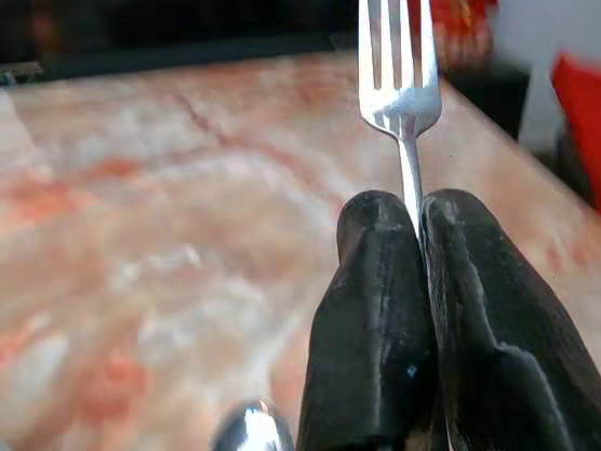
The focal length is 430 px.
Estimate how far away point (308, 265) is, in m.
0.317
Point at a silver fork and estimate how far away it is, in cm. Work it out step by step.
Position in the image: (402, 111)
Opposite edges: (360, 106), (440, 106)
Apparent span = 440 − 360 = 80 px
Physical span ≈ 2.3 cm
Distance = focal length × physical span ÷ apparent span = 430 × 2.3 ÷ 80 = 12.4 cm
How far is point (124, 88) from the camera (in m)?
0.763
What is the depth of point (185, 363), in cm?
25.1
